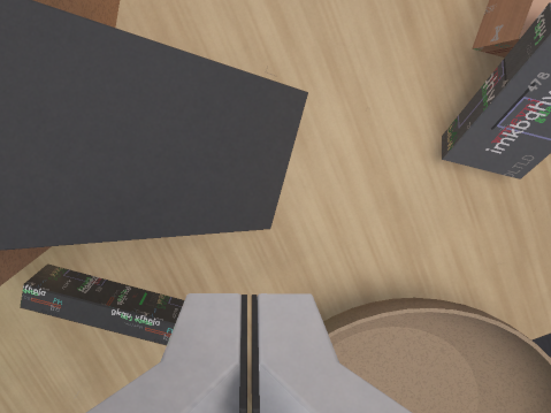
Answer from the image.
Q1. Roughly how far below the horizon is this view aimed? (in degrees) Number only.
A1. 78

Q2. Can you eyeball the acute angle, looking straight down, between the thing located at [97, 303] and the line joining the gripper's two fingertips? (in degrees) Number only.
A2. 16

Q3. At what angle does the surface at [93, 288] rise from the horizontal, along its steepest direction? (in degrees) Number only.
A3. 90

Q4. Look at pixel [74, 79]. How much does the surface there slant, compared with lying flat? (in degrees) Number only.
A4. 51

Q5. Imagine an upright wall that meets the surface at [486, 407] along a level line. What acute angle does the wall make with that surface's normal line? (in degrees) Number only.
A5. 32

